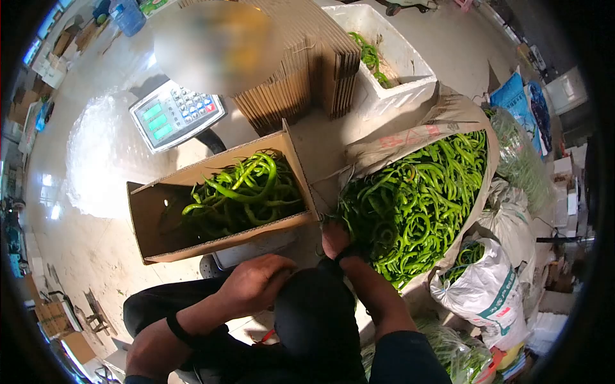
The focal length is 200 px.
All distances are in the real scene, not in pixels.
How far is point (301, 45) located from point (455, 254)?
0.96m

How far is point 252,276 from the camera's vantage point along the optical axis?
0.24m

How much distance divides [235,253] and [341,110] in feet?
2.04

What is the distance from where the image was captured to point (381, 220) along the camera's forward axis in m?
0.58

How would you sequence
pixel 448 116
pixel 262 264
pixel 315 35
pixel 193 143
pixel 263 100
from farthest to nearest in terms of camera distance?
1. pixel 193 143
2. pixel 448 116
3. pixel 263 100
4. pixel 315 35
5. pixel 262 264

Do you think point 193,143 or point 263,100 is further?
point 193,143

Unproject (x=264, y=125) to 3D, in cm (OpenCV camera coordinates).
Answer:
(-12.2, -18.9, 64.6)

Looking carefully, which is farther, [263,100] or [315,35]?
[263,100]

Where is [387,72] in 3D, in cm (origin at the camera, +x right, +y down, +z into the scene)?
(43.2, -54.2, 80.2)

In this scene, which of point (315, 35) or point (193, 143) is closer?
point (315, 35)

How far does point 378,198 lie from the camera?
626 mm

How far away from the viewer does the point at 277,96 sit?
0.51 meters

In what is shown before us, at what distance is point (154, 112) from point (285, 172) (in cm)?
37.7

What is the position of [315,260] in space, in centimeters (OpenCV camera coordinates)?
(5.4, 28.5, 66.8)

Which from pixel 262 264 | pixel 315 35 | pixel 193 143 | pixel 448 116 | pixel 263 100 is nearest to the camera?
pixel 262 264

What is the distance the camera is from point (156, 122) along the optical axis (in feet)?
1.22

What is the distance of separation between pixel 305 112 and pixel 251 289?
63.6 centimetres

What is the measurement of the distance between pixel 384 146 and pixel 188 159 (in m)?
0.76

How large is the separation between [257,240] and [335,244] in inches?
9.69

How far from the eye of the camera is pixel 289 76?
1.464 ft

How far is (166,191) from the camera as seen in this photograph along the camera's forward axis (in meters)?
0.44

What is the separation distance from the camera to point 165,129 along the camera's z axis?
390mm

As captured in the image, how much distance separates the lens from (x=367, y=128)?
764mm
